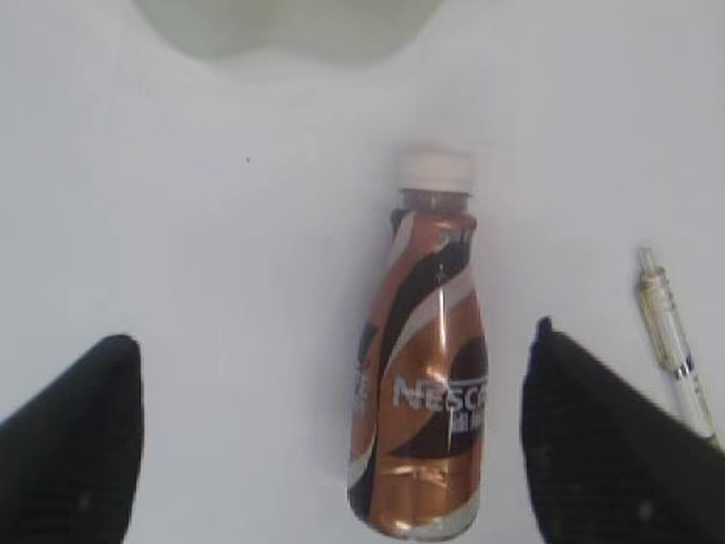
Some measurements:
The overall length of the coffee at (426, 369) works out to 16 cm.
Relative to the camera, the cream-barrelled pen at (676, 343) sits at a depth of 36 cm.
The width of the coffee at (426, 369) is 5 cm.
